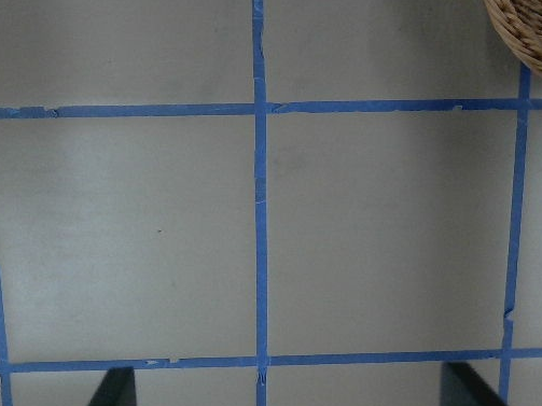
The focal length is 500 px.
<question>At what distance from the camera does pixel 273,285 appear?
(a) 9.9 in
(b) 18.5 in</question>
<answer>b</answer>
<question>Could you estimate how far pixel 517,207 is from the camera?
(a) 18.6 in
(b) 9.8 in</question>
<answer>a</answer>
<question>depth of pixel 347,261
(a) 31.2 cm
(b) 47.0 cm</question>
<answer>b</answer>
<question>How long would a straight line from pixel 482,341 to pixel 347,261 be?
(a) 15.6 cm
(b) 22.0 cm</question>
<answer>a</answer>
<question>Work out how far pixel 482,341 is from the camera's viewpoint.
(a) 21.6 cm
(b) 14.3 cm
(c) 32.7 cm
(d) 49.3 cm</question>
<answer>d</answer>
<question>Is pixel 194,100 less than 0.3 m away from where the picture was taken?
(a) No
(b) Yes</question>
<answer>a</answer>
